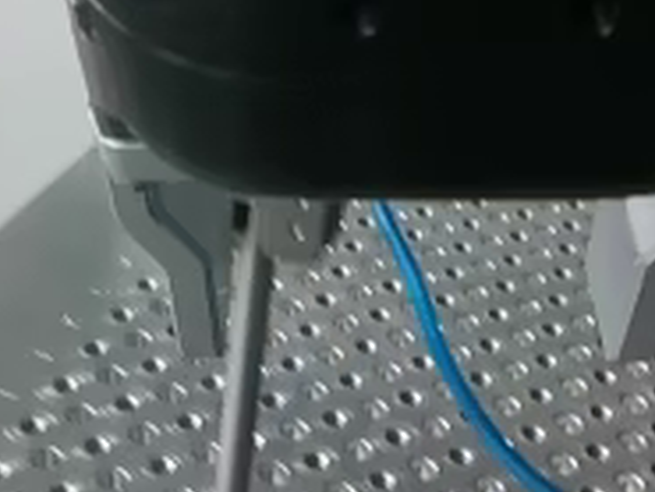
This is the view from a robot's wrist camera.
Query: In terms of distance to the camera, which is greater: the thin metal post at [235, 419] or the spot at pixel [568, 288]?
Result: The spot at pixel [568, 288].
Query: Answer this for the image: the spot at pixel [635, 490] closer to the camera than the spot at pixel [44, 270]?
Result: Yes.
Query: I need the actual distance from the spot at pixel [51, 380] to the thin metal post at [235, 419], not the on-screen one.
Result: 11 cm.
